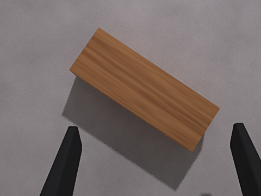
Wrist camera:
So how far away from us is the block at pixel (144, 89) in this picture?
Approximately 16.3 centimeters
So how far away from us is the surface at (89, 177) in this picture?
Approximately 18.2 centimeters
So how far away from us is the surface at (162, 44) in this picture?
Approximately 18.8 centimeters
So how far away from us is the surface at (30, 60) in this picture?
Approximately 18.7 centimeters
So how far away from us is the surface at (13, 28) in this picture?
Approximately 18.8 centimeters
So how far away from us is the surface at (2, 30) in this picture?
Approximately 18.8 centimeters
